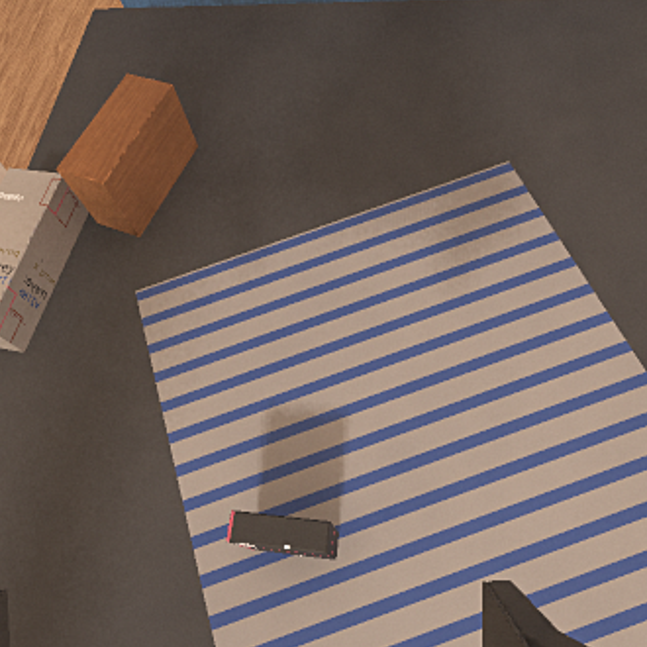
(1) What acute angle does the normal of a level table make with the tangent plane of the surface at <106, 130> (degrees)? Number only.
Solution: 90
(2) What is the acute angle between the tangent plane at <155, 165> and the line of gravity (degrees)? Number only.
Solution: 0
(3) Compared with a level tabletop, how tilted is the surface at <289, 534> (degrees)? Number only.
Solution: 0
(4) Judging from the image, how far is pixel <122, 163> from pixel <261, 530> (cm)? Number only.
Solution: 24.7
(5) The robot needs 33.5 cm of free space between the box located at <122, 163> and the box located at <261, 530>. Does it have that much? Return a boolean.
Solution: false
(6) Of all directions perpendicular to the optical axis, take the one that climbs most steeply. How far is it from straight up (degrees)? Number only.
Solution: 63
